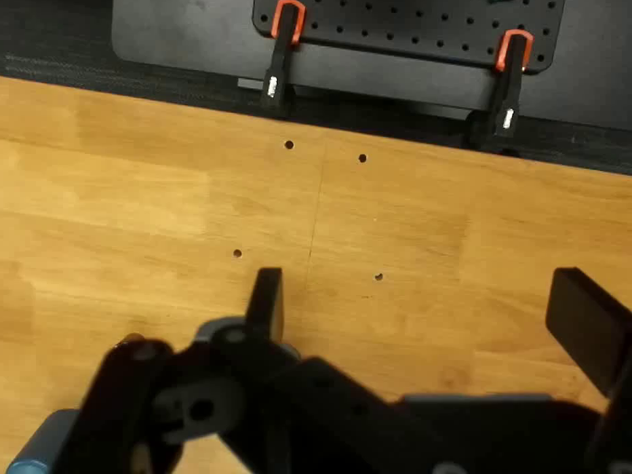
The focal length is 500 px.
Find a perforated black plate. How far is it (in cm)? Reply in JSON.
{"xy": [411, 20], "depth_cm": 49.2}
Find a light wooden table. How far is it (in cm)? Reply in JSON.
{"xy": [118, 210], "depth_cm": 55.6}
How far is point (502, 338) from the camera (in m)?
0.56
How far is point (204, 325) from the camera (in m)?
0.56
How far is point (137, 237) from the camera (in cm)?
56.0
